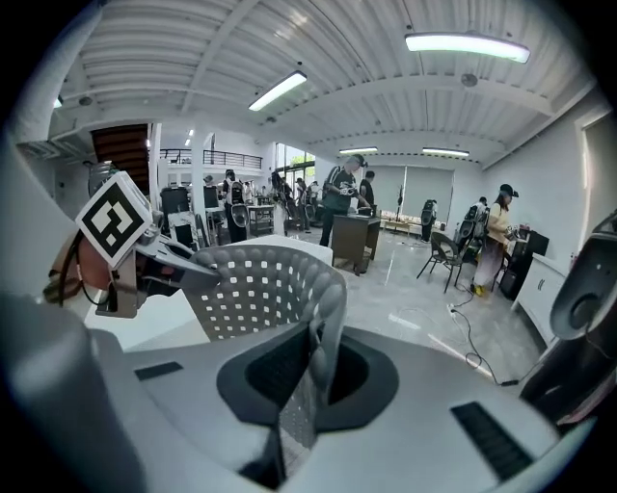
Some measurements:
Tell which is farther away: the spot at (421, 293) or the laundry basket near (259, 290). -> The spot at (421, 293) is deeper.
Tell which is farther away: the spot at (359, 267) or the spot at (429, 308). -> The spot at (359, 267) is deeper.
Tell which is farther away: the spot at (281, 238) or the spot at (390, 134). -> The spot at (390, 134) is deeper.
